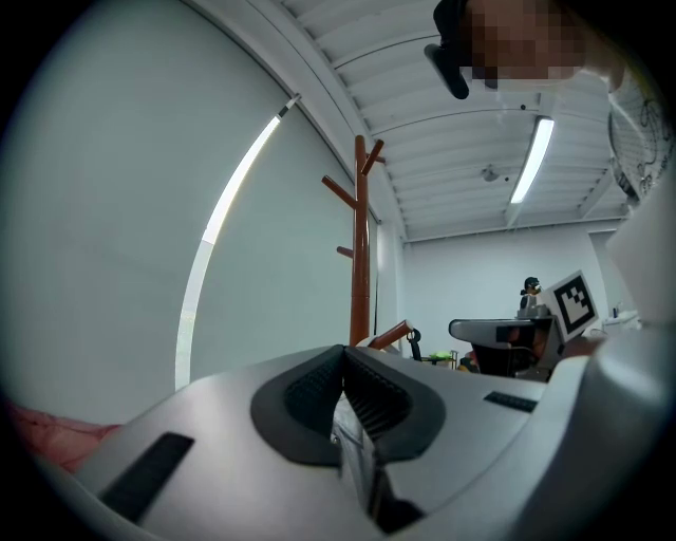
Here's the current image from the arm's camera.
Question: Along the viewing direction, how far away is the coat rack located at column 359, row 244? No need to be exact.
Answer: 292mm

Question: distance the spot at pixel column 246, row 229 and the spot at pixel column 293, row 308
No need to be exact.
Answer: 392mm

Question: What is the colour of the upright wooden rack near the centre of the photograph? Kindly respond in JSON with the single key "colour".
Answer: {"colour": "brown"}

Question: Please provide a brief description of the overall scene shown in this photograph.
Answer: The photograph is a wide-angle view of an indoor room with pale walls and a ribbed white ceiling, seen from behind a grey and black gripper. A wooden rack with angled arms stands near the centre, and a person with a blurred face is partly visible at the upper right. Other equipment and a second person can be seen in the background.

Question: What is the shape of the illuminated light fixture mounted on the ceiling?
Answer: Long, narrow and straight

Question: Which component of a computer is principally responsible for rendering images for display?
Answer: The graphics processing unit (GPU)

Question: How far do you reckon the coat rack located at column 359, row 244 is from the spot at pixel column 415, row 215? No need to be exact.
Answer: 2612mm

